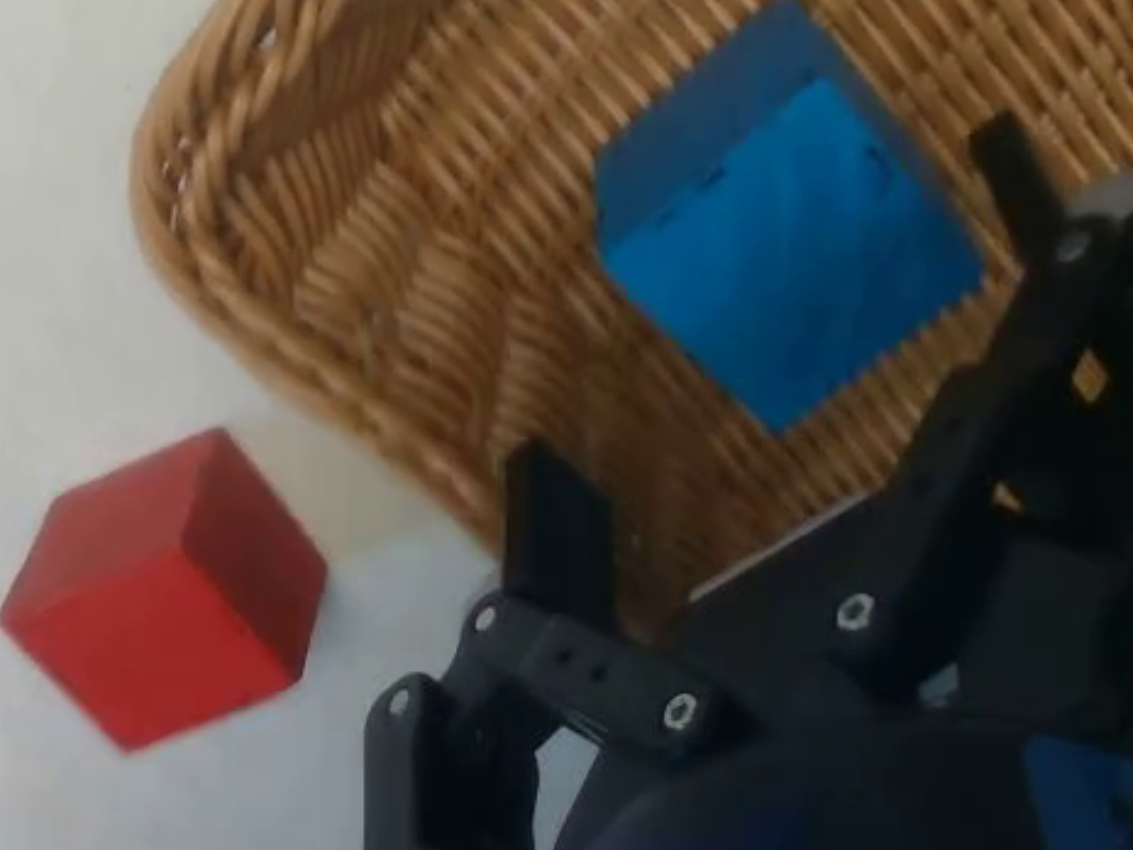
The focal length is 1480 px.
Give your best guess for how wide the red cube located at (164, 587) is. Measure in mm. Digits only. 66
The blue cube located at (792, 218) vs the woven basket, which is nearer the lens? blue cube
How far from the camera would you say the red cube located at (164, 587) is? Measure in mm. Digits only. 325
